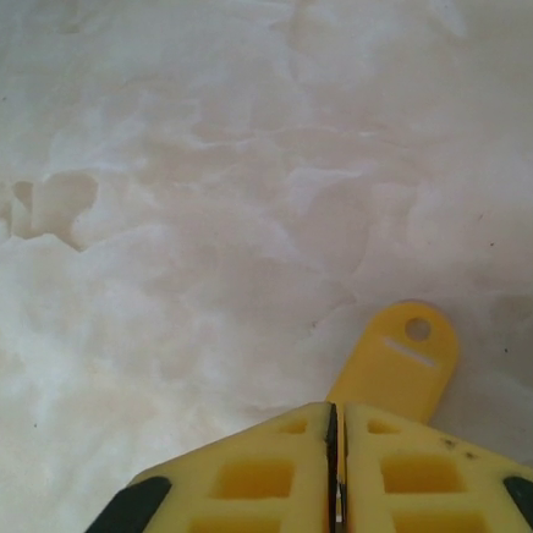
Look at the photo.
If the gripper were to line up with the key at (402, 360), would it shift left or right? Answer: Right.
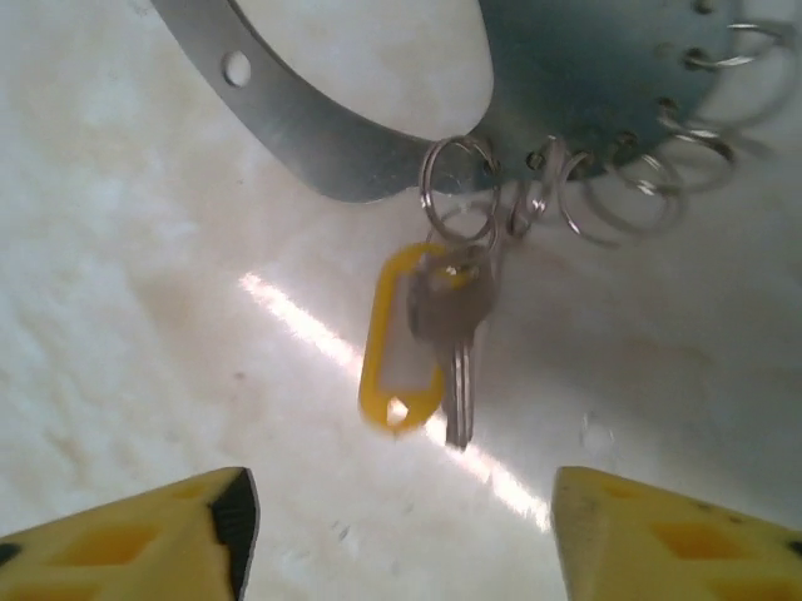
If the gripper were to line up with the key at (460, 382), would it shift left or right? Answer: Right.
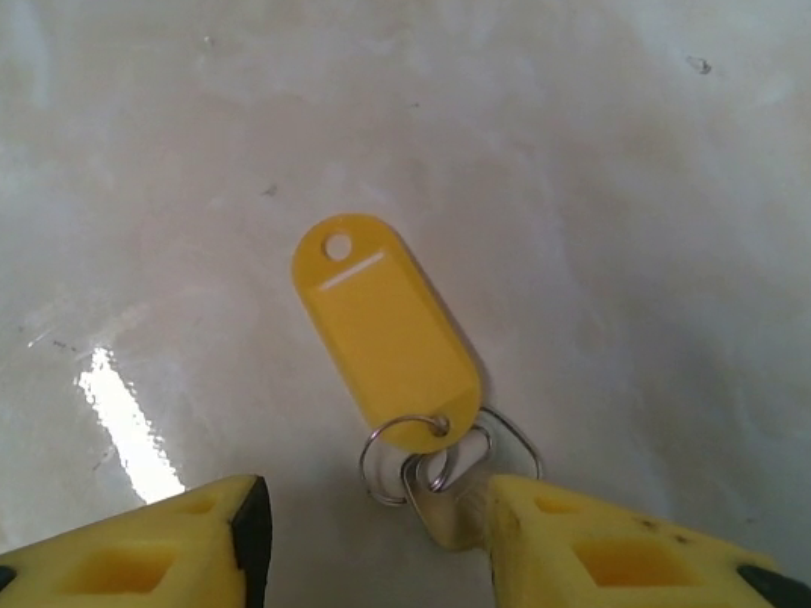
If the gripper were to line up with the key at (453, 505), would it shift left or right? Answer: Right.
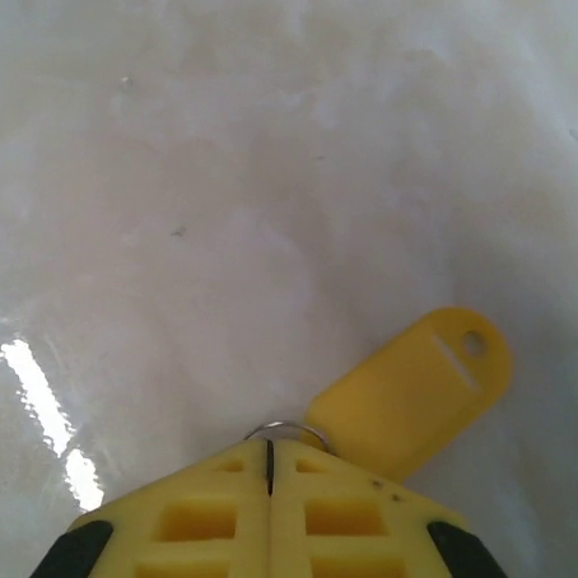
If the gripper were to line up with the small key at (413, 390), would it shift left or right? Answer: Right.
